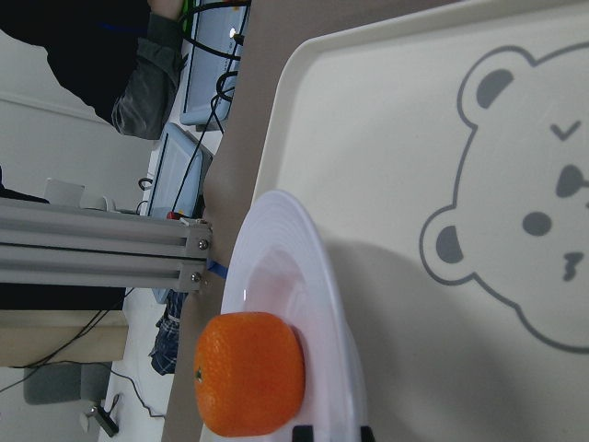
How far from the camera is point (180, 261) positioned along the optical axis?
400mm

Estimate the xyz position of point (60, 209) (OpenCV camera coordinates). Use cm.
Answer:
(-19.3, -0.8, 34.9)

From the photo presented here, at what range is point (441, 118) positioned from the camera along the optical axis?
202mm

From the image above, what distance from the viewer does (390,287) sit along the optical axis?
0.215m

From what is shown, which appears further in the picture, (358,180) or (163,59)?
(163,59)

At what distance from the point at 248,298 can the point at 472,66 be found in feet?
0.611

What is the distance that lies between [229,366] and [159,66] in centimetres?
86.1

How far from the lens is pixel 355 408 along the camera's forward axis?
0.124 metres

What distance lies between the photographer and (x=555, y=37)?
16.2cm

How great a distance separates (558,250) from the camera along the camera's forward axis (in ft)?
0.498

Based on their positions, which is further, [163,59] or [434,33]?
[163,59]

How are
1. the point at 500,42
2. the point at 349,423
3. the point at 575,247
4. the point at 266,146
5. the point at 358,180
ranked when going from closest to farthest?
the point at 349,423, the point at 575,247, the point at 500,42, the point at 358,180, the point at 266,146

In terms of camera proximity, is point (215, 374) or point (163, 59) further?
point (163, 59)

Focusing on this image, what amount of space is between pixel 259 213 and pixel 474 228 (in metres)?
0.123

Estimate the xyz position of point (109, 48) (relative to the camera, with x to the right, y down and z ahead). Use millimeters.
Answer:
(-397, -366, 908)

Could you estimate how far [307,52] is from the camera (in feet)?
0.971

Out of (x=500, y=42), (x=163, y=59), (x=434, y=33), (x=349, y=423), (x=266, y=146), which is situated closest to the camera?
(x=349, y=423)

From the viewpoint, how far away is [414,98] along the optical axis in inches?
8.57

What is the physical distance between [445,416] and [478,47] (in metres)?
0.162

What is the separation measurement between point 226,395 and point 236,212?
0.210 metres

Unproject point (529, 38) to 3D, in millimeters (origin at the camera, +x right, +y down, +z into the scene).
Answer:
(94, -73, 170)

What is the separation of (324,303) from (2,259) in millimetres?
293

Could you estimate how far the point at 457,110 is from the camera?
195mm
